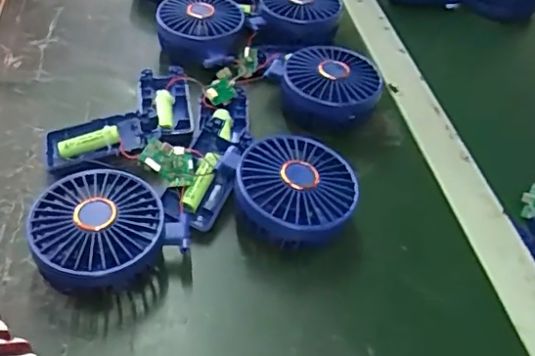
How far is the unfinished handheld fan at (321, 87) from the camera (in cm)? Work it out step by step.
Endpoints: (279, 87), (382, 87)
Physical size ≈ 9.4 cm
Size in the image = 382 - 279 = 103 px
Focal length ≈ 550 px
Distance = focal length * physical size / size in the image = 550 * 9.4 / 103 = 50.2 cm
